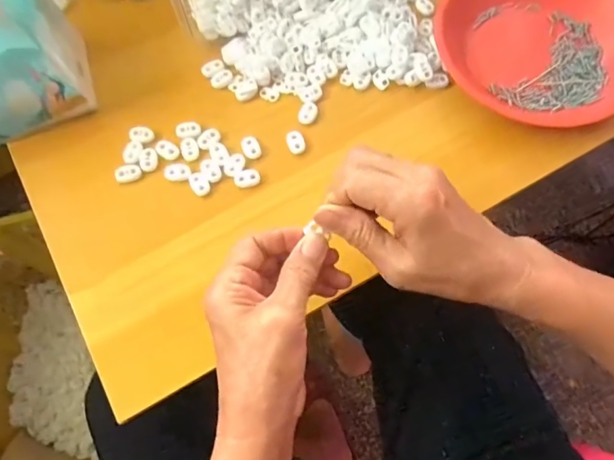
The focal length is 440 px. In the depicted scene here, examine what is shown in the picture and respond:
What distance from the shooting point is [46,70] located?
37.1 centimetres

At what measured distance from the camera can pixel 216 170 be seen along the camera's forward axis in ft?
1.31

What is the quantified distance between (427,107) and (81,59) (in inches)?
12.91

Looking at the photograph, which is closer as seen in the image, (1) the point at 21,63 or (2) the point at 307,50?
(1) the point at 21,63

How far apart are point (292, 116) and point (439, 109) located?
0.440 feet

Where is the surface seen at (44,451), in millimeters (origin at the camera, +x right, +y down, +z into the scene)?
(-424, 359, 718)

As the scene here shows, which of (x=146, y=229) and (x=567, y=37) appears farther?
(x=567, y=37)

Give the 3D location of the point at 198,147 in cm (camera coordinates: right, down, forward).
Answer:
(-9.9, -7.6, 40.6)

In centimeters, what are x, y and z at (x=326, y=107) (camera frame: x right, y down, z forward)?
(1.8, -11.7, 42.5)

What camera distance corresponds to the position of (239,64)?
433 millimetres

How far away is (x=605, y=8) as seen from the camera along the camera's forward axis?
0.44 metres

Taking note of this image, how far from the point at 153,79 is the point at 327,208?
0.859 feet

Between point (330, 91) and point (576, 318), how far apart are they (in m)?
0.28

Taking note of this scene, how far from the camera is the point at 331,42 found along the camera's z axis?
1.429ft

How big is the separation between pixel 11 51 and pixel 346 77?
0.29 m

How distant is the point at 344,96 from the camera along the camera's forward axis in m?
0.43

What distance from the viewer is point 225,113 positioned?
422 mm

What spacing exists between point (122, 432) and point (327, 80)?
0.41 meters

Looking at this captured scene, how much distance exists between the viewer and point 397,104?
1.362 ft

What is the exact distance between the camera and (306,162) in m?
0.40

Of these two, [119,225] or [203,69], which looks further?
[203,69]
